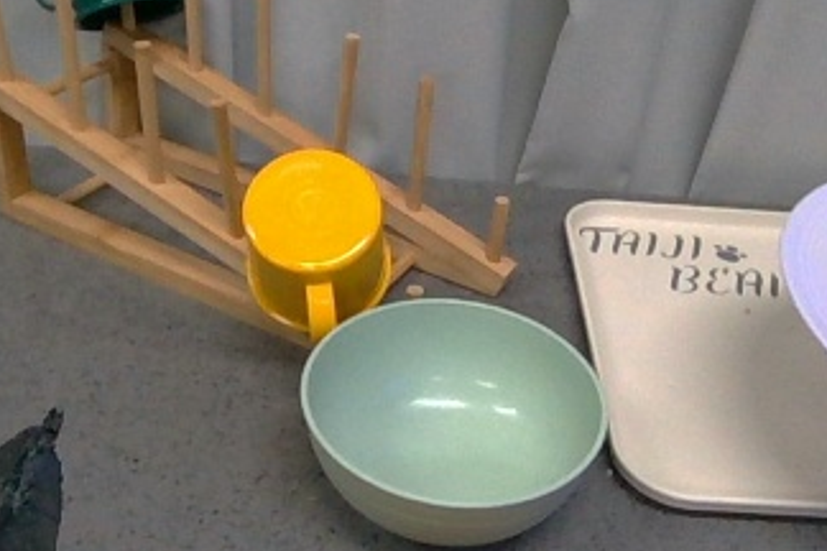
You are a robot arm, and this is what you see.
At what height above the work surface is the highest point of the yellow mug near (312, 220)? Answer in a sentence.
The top of the yellow mug near (312, 220) is 120 mm above the work surface.
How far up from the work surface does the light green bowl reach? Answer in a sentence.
In this pose, the height of the light green bowl is 56 mm.
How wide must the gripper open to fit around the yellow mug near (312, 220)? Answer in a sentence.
The true width of the yellow mug near (312, 220) is 65 mm.
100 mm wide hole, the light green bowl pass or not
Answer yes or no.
no
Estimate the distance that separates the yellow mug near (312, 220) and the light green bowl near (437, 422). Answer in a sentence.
A string stretched from the yellow mug near (312, 220) to the light green bowl near (437, 422) would measure 119 mm.
